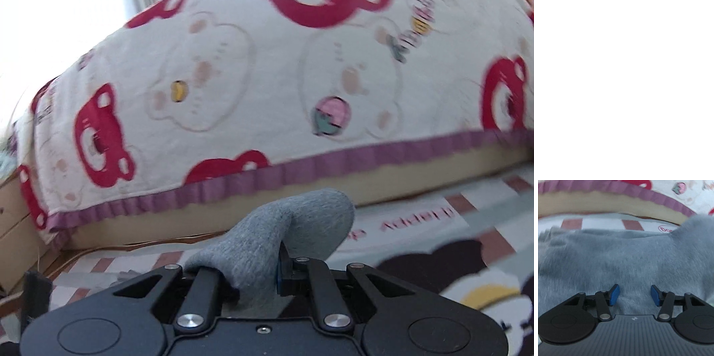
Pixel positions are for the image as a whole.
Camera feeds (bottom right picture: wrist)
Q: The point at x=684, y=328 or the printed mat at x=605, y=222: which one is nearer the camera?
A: The point at x=684, y=328.
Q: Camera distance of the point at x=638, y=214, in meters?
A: 0.39 m.
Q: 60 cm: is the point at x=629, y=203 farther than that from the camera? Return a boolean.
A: False
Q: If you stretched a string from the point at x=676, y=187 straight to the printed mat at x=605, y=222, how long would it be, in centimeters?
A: 34 cm.
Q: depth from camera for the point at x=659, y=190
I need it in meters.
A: 0.30 m.
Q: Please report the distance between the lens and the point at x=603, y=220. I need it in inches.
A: 12 in.
